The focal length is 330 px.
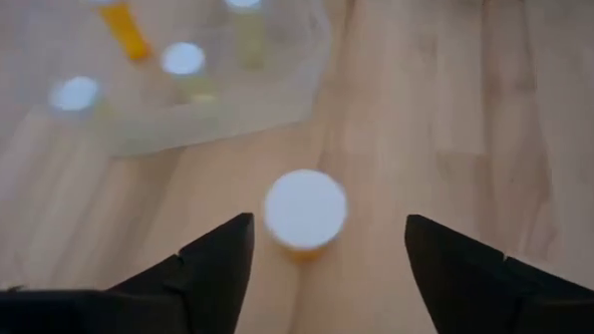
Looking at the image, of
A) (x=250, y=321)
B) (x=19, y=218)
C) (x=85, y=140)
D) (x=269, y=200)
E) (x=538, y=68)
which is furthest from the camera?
(x=538, y=68)

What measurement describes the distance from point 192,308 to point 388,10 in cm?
35.2

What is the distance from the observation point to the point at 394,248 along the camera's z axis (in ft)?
0.764

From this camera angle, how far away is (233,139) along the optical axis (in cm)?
26.9

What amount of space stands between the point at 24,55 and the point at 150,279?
0.350 m

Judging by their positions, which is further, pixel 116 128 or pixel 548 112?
pixel 548 112

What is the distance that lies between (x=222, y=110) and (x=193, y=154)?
0.144ft

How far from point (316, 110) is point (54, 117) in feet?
0.726

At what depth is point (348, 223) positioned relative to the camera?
24.1 centimetres

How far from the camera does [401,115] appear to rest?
0.924ft

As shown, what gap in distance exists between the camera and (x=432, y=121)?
0.279 m

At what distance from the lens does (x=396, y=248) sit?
0.233 metres

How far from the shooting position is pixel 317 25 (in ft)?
1.070

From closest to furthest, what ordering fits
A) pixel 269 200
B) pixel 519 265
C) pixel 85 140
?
pixel 519 265 < pixel 269 200 < pixel 85 140

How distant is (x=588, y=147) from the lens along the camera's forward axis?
26.8cm

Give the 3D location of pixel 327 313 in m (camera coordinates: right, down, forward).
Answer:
(0.021, 0.098, 0.214)

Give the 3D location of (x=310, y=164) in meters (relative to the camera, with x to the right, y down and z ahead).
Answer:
(0.011, -0.002, 0.261)

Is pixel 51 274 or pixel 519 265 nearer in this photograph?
pixel 519 265

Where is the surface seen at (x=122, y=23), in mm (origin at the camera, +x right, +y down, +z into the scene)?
(-141, -117, 269)

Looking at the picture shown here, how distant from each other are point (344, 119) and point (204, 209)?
0.136 meters

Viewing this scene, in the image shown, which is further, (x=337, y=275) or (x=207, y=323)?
(x=337, y=275)

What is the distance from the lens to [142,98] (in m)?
0.285

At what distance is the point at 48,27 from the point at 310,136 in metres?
0.279
